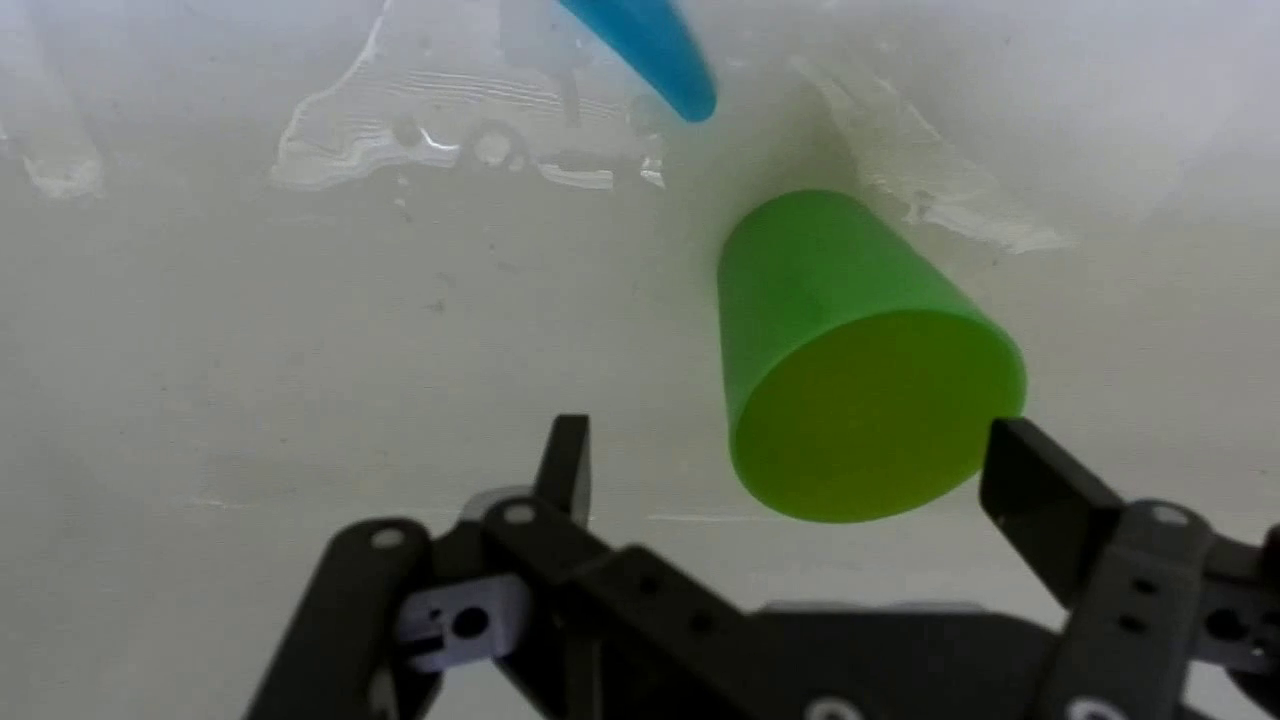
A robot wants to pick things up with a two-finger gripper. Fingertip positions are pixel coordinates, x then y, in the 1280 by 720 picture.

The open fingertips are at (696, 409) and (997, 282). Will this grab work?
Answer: Yes

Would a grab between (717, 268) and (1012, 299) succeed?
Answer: Yes

